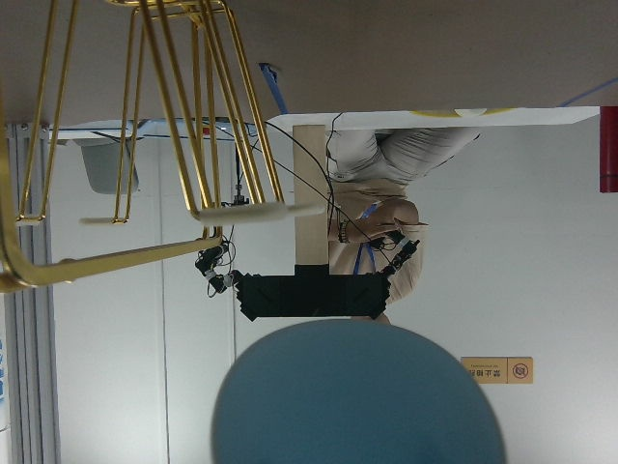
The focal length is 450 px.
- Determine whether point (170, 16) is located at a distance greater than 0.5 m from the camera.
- No
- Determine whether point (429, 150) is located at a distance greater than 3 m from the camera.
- No
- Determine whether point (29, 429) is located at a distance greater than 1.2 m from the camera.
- No
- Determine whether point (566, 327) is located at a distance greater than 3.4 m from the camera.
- No
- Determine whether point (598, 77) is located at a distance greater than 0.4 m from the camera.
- Yes
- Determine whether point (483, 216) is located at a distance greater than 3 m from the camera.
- No
